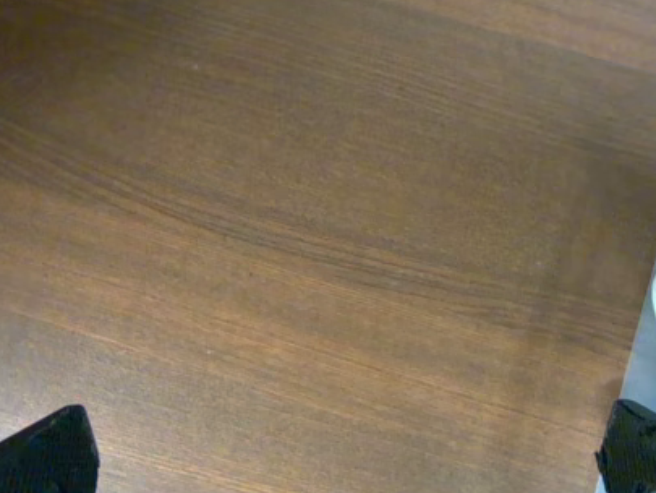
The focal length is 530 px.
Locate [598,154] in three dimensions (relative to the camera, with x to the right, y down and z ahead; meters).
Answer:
(0.244, -0.083, 0.460)

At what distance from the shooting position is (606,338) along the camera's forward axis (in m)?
0.416

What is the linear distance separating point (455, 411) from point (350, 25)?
35.9 cm

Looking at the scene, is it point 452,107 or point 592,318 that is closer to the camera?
point 592,318

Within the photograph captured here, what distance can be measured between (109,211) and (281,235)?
0.145 meters

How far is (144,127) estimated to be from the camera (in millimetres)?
469

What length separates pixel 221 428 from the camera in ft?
1.311

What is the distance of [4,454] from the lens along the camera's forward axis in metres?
0.076

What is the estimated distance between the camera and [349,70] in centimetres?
48.5

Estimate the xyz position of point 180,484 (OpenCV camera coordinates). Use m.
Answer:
(-0.107, 0.174, 0.389)

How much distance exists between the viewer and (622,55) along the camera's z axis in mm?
488

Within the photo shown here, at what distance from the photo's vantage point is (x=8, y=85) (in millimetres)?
481

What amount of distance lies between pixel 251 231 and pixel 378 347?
141mm

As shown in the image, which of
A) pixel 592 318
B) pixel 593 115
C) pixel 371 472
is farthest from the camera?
pixel 593 115

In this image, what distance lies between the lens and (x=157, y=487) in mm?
388

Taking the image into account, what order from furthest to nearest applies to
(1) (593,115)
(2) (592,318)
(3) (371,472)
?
(1) (593,115) > (2) (592,318) > (3) (371,472)

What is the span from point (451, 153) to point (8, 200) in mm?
378

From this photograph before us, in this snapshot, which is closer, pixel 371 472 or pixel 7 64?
pixel 371 472

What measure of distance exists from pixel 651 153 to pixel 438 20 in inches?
9.20

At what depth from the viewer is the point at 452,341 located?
41.6cm

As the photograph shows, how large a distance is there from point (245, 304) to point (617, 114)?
1.237 feet

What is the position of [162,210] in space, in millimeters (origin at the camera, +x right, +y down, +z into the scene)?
(-138, -31, 448)
